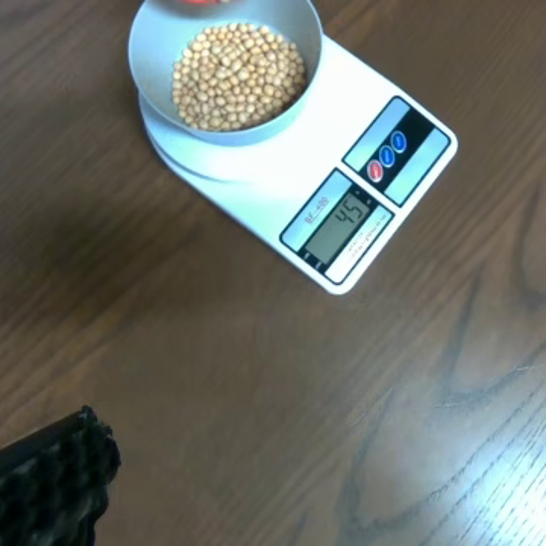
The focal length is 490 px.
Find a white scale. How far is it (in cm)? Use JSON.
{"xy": [322, 188], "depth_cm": 35.4}
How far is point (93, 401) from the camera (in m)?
0.34
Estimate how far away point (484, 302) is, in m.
0.37
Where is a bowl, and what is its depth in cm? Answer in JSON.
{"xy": [160, 44], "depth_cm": 32.2}
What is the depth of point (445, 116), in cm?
39.2
